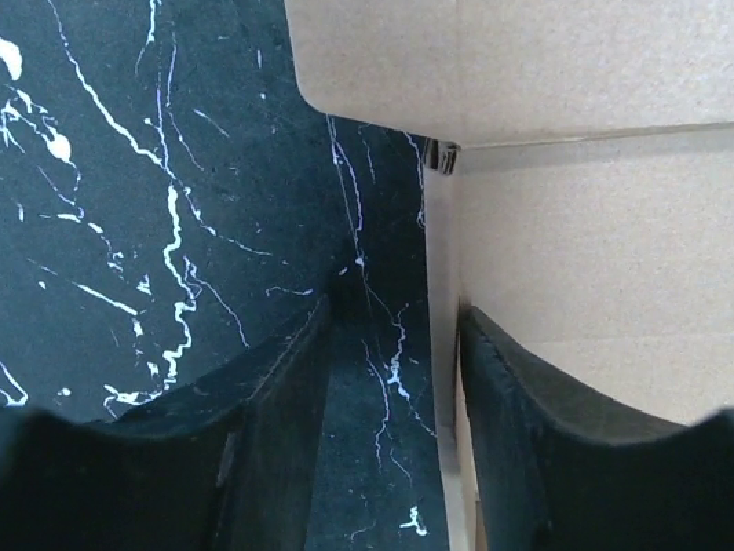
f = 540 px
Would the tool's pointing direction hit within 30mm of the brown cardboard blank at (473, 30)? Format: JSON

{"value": false}

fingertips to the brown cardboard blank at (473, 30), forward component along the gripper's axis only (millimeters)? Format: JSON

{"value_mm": 21}

